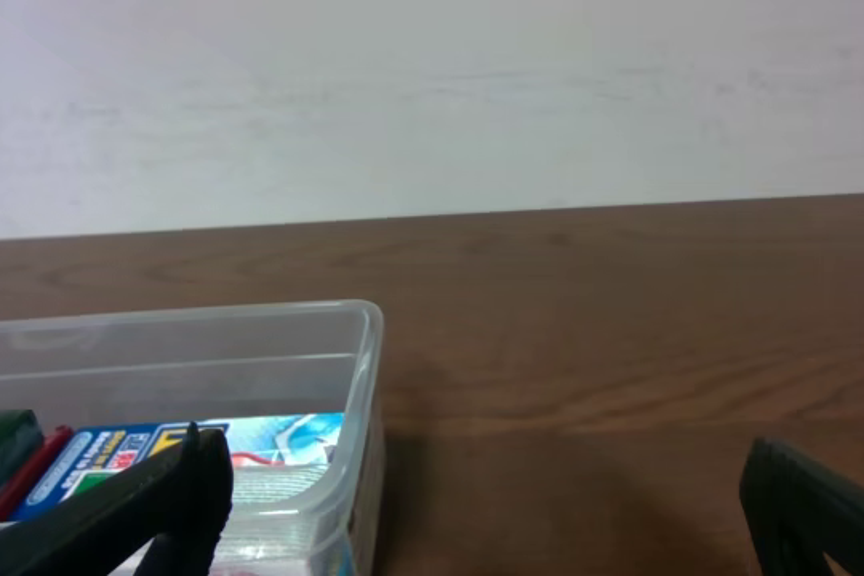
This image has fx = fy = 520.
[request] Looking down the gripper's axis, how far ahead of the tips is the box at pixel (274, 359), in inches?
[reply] 6.9 inches
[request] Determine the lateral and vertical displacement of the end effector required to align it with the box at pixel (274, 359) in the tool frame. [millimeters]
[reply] 120 millimeters to the left / 88 millimeters down
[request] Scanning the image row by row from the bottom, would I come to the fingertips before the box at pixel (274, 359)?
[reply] yes
